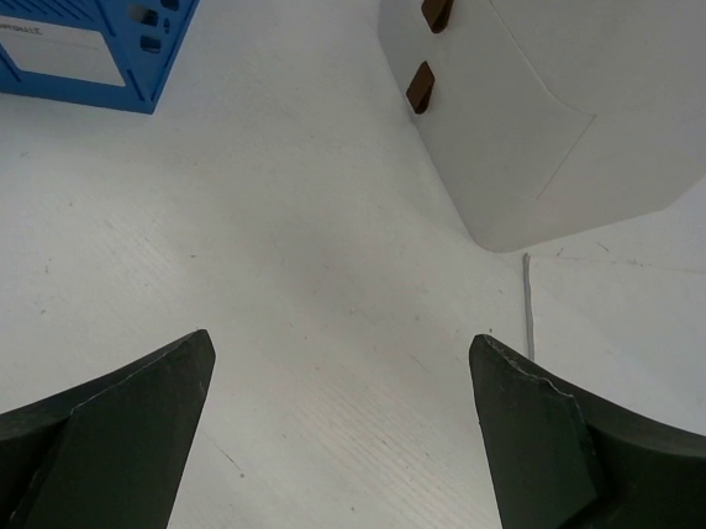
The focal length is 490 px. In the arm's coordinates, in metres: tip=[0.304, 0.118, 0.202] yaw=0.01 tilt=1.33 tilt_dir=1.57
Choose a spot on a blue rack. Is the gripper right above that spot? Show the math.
Blue rack: pixel (98, 47)
Spot straight below the gripper: (332, 439)
Error right in the picture ~ -0.182 m
Error up in the picture ~ 0.265 m
Picture right, in the arm's axes = (cos(yaw), sin(yaw)) = (cos(0.01), sin(0.01)) = (1.000, 0.010)
Picture up, in the arm's axes = (-sin(yaw), cos(yaw)) = (-0.010, 1.000)
Move = error right * picture right + error up * picture up = -0.182 * (1.000, 0.010) + 0.265 * (-0.010, 1.000) = (-0.185, 0.263) m
New position = tip + move = (0.304, 0.118) + (-0.185, 0.263) = (0.119, 0.381) m
Length of the move = sqrt((-0.185)**2 + 0.263**2) = 0.322 m
Lined up (within 0.02 m)? 0.322 >= 0.02, so no
